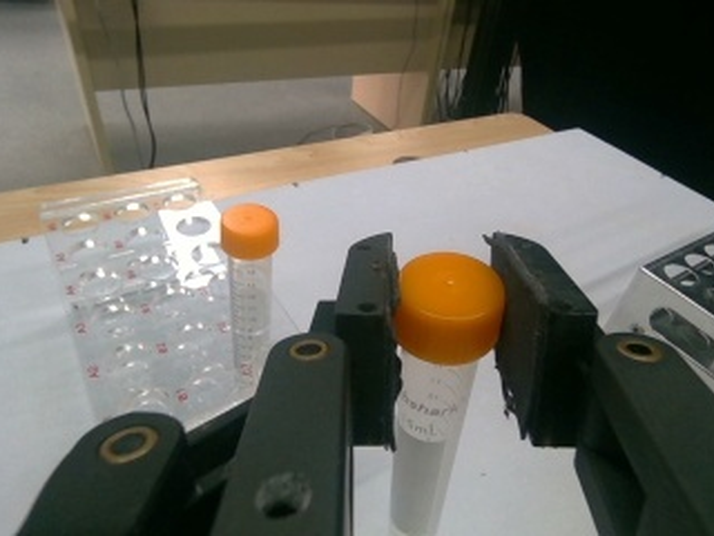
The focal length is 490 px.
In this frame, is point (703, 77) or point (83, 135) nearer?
point (703, 77)

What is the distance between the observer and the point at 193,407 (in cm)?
17.4

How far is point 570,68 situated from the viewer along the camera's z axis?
127.3 cm

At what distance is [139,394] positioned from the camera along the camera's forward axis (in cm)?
17.7

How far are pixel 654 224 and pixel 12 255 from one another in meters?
0.518

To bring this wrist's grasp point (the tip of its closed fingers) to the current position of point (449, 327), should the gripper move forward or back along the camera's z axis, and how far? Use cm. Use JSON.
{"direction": "back", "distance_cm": 2.3}

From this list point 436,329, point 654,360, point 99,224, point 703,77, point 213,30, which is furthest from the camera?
point 213,30

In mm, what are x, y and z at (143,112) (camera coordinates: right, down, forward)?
(-606, -444, 1428)

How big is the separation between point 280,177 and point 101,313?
29.1cm

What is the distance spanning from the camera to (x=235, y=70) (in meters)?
1.492

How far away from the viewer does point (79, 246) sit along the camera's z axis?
0.777 ft

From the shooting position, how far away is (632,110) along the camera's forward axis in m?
1.123

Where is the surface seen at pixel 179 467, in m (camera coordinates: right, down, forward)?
(-0.021, 0.024, 0.059)

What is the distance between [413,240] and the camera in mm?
383

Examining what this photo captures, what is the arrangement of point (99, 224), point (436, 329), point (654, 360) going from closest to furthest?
point (654, 360) < point (436, 329) < point (99, 224)

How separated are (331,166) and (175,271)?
296 mm

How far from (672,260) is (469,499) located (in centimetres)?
17.8

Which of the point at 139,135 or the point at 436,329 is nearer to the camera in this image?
the point at 436,329

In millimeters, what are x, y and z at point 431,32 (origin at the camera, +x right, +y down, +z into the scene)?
(262, -822, 1670)

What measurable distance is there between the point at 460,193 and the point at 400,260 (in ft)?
0.412

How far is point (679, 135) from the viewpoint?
1027mm

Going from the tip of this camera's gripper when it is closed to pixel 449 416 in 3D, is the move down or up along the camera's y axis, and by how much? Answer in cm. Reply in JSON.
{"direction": "down", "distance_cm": 3.0}

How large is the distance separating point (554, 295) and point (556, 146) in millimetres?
534

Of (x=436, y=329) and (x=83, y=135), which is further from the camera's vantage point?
(x=83, y=135)

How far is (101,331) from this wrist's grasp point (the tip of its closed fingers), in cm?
14.9

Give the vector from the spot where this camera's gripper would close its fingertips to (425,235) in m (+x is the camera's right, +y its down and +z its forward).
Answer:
(0.038, -0.028, 0.280)

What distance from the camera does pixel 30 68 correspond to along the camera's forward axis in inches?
89.65
